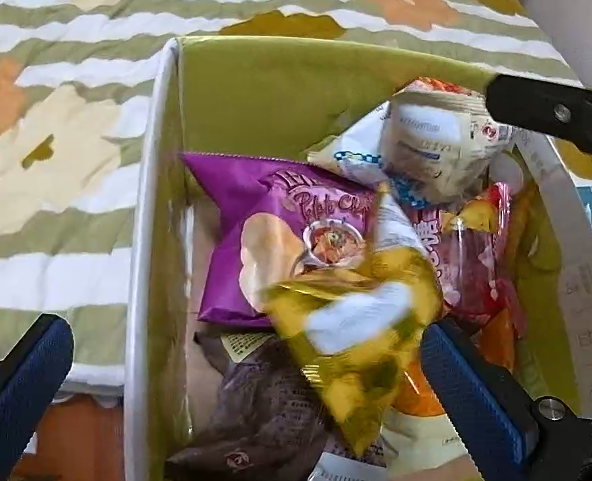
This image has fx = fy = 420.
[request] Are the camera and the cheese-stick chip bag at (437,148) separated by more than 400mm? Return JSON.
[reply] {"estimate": false}
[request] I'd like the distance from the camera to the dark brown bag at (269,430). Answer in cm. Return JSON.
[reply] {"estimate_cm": 16.8}
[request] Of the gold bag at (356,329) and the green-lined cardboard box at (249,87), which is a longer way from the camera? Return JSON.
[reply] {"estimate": "green-lined cardboard box"}
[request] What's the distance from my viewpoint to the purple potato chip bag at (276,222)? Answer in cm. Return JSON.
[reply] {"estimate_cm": 21.2}
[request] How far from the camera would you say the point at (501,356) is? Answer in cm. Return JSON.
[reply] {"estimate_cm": 23.5}
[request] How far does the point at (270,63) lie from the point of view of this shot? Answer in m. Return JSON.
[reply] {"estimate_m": 0.240}
